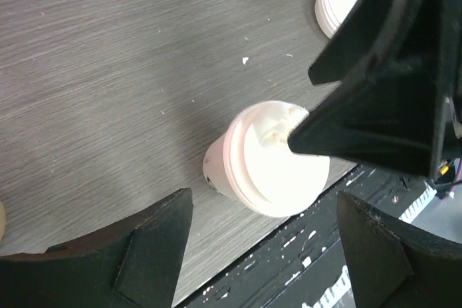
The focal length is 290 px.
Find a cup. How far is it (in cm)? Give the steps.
Location: (266, 159)
Endpoints: (230, 123), (315, 198)
Apparent size = sqrt((315 - 230)^2 + (198 - 123)^2) = 113 px
True size ≈ 8.6 cm
Distance from the camera = focal length * true size / apparent size = 290 * 8.6 / 113 = 22.1 cm
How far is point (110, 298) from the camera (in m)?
0.071
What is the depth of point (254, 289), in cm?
32.3
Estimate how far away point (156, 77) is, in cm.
29.2
